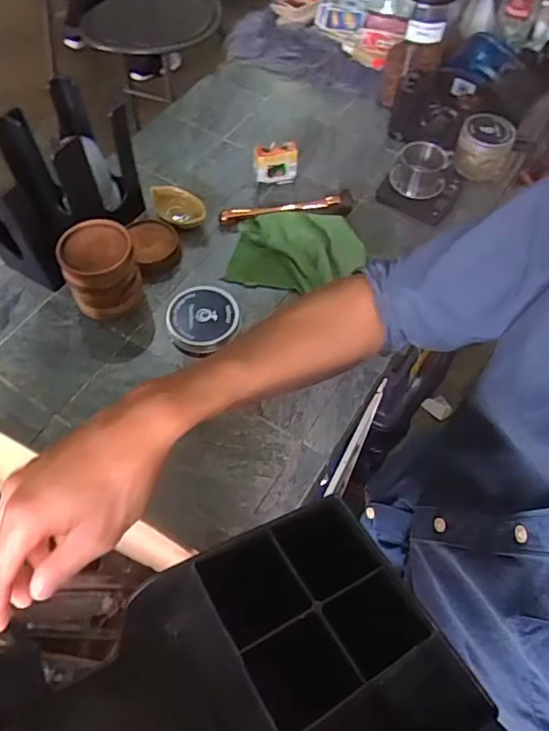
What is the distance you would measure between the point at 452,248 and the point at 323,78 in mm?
843

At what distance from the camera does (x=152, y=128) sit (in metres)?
1.013

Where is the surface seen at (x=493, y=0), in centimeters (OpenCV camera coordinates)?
(47.1, -78.5, 114.6)

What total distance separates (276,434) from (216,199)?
0.443m

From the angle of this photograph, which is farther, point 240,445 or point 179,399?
point 240,445

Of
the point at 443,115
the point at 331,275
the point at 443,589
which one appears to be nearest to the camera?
the point at 443,589

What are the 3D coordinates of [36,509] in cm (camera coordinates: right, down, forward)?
(-14.1, 8.6, 32.0)

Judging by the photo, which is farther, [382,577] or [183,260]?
[183,260]

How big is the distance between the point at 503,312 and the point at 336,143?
732 millimetres

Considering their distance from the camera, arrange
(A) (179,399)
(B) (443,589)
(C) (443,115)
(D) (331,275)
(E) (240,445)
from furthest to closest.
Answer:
(C) (443,115), (D) (331,275), (E) (240,445), (B) (443,589), (A) (179,399)

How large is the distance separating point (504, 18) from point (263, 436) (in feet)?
3.125

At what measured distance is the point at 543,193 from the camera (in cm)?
35.5

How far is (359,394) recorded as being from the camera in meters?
0.746

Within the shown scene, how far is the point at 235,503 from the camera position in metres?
0.674

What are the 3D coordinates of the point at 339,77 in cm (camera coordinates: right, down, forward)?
(13.0, -57.9, 107.5)

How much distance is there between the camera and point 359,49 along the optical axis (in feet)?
3.561

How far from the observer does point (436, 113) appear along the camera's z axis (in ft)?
3.330

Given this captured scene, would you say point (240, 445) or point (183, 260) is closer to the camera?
point (240, 445)

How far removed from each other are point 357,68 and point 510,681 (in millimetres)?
1080

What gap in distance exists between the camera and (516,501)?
1.322 feet

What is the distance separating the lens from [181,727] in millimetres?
309

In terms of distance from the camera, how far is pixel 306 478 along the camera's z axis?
69.6cm

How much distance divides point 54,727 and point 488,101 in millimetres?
1091
